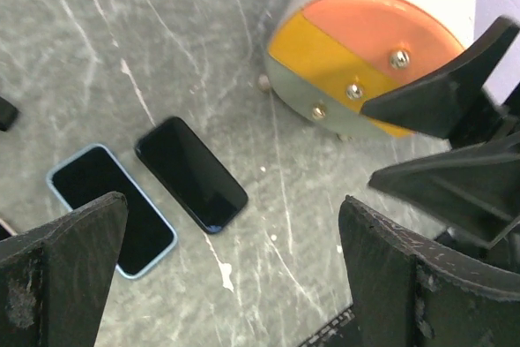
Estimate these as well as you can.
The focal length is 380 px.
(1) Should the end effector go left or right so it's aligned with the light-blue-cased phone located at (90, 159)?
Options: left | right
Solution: left
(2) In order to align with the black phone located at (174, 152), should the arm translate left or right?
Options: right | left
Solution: left
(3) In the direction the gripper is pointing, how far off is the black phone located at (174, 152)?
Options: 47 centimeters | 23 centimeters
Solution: 23 centimeters
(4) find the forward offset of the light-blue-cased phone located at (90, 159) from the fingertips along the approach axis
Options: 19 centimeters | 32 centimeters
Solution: 19 centimeters
